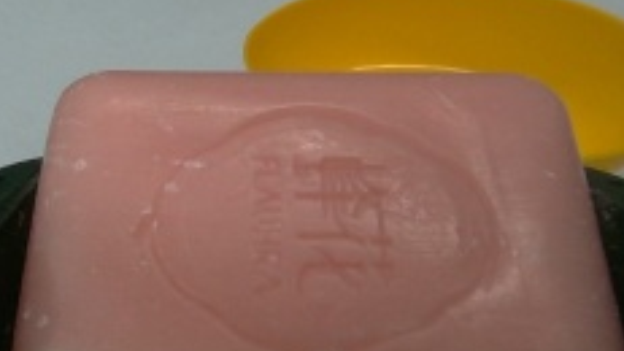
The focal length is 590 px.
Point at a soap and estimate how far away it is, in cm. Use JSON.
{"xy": [317, 282], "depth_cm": 7.2}
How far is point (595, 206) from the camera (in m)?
0.082
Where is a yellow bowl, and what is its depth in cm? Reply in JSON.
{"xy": [393, 25], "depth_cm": 21.2}
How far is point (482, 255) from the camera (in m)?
0.074
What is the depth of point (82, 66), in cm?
29.3
